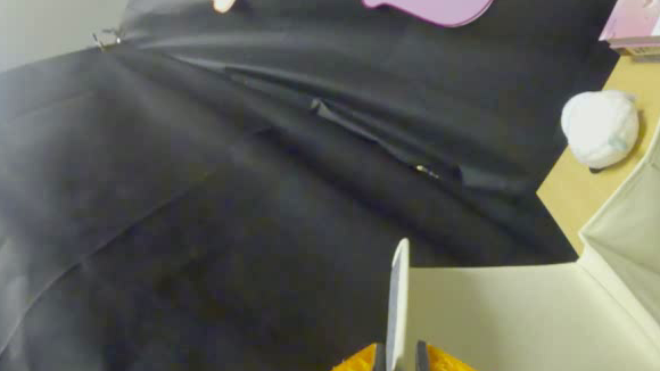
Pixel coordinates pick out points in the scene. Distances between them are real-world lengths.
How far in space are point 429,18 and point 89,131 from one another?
30.72 inches

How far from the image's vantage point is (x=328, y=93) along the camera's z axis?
0.917 metres

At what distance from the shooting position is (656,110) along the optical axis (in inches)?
16.21

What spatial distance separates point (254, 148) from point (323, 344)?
0.420 meters

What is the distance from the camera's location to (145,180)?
0.541 m

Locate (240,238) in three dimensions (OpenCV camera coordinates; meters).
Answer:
(-0.126, 0.082, 0.507)

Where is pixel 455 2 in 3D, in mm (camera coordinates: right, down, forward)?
(272, -500, 745)

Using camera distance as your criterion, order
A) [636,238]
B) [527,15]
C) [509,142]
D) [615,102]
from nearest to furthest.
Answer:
[636,238], [615,102], [527,15], [509,142]

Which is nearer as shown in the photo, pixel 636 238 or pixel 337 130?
pixel 636 238

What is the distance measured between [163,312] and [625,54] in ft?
2.936

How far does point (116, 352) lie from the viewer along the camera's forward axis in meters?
0.325

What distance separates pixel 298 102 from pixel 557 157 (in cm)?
67.8

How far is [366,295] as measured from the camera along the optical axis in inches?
19.17

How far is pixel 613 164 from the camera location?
0.488 m

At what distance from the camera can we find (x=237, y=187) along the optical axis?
58.9 centimetres

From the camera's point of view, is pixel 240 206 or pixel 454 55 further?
pixel 454 55

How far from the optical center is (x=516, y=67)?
2.508 ft

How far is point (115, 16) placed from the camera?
1.005 m

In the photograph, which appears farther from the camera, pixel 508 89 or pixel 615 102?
pixel 508 89

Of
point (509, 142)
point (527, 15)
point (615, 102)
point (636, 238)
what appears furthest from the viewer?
point (509, 142)

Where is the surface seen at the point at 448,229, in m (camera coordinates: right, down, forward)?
(0.240, 0.102, 0.726)

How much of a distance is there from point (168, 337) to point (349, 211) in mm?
362

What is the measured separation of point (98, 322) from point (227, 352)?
0.529 feet
